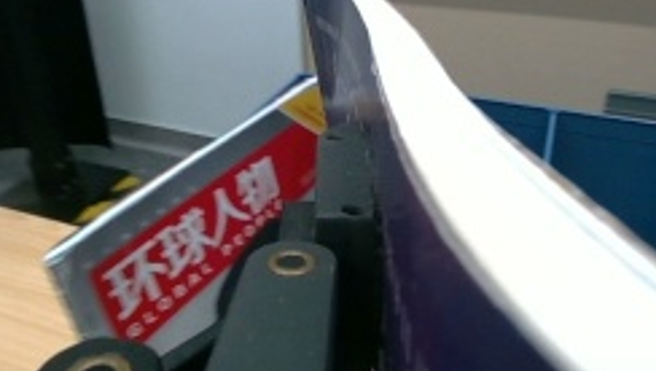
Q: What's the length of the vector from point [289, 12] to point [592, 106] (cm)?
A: 82 centimetres
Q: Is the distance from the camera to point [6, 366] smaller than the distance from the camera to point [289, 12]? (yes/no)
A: yes
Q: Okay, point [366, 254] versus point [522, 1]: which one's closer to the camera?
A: point [366, 254]
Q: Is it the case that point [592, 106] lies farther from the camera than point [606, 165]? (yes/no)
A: yes
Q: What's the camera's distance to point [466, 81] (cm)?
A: 151 centimetres
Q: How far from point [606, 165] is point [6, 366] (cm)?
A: 52 centimetres
